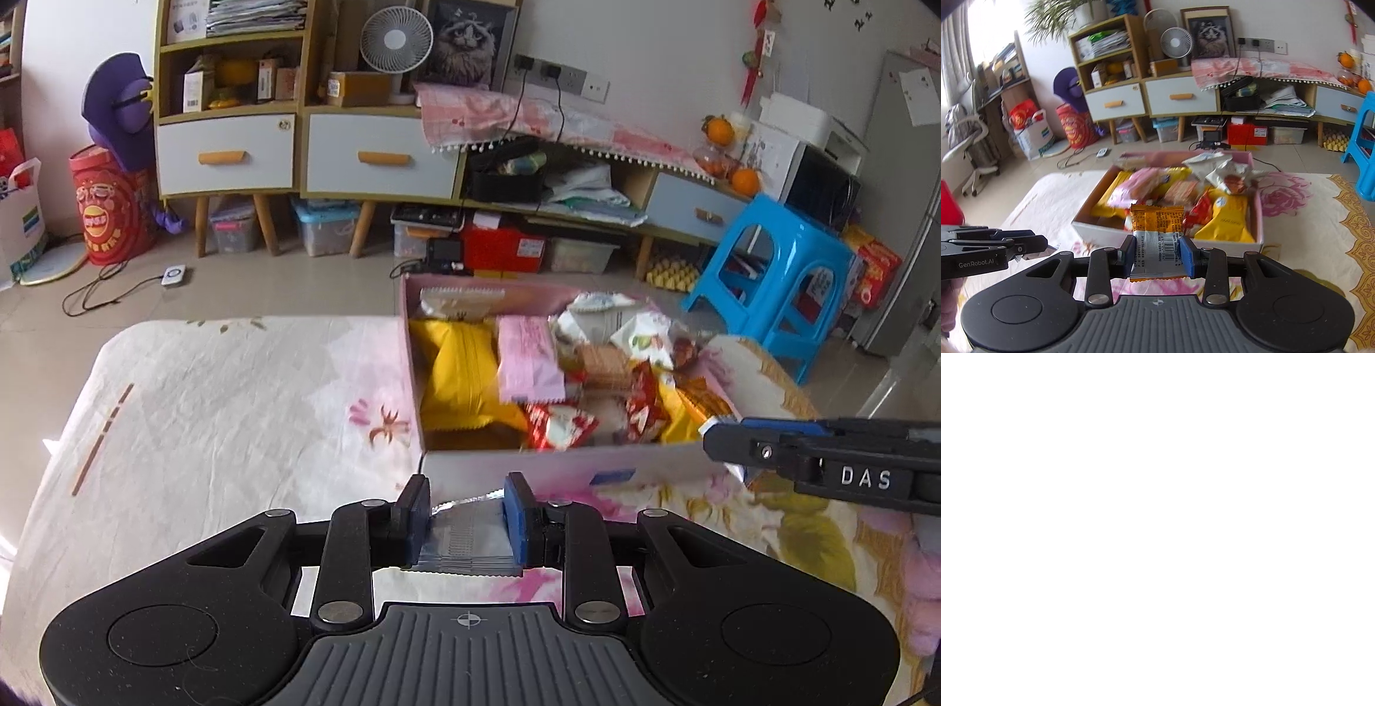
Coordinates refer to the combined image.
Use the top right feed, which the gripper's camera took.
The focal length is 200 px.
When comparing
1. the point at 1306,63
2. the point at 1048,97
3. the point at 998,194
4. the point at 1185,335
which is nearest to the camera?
the point at 1185,335

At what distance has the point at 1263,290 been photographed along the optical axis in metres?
0.056

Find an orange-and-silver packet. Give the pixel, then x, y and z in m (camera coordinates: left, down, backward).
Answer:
(1158, 231), at (0.000, 0.028, -0.147)

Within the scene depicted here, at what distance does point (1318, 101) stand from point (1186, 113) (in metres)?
0.742

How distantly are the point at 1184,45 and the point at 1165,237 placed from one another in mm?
1098

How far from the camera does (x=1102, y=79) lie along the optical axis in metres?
1.048

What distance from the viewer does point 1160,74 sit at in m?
0.917

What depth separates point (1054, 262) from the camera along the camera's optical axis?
79 mm

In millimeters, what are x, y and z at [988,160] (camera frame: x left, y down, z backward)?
(1958, -359, -1681)

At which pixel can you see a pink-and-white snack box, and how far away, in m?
(1228, 245), 0.202 m

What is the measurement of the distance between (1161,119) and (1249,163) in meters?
0.932

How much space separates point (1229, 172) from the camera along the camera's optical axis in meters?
0.246

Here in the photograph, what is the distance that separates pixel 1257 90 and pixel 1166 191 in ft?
2.856

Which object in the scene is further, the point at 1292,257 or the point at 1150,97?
the point at 1150,97

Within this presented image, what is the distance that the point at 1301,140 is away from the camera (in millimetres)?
941

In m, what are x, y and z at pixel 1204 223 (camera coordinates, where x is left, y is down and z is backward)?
(-0.057, 0.038, -0.242)

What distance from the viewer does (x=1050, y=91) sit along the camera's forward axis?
1.410 meters

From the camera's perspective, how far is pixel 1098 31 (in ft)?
2.794

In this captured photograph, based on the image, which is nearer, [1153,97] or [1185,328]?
[1185,328]
